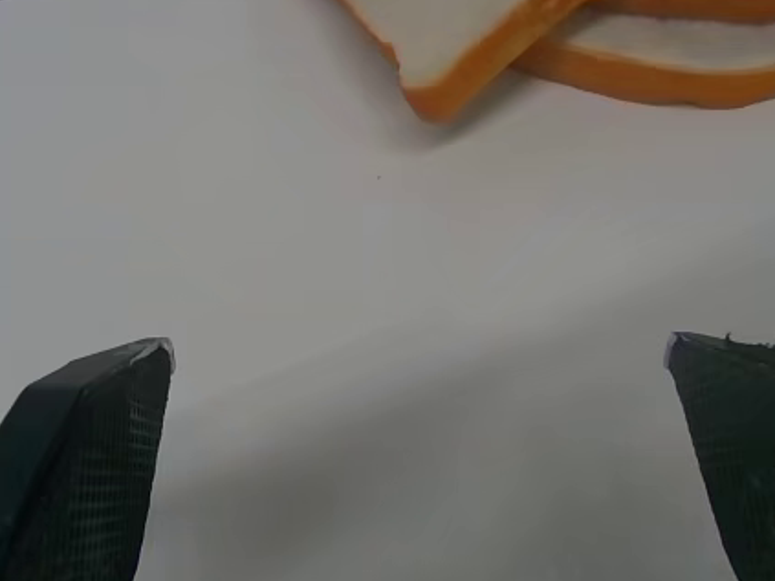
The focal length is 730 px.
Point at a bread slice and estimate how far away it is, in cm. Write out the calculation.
Pixel: (612, 54)
Edge pixels: (677, 102), (679, 20)
Size in pixels = sqrt((679 - 677)^2 + (102 - 20)^2) = 82 px
Actual size ≈ 1.9 cm
Distance = focal length * actual size / size in pixels = 730 * 1.9 / 82 = 16.9 cm
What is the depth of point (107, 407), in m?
0.08
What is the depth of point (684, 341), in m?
0.10
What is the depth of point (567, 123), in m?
0.17
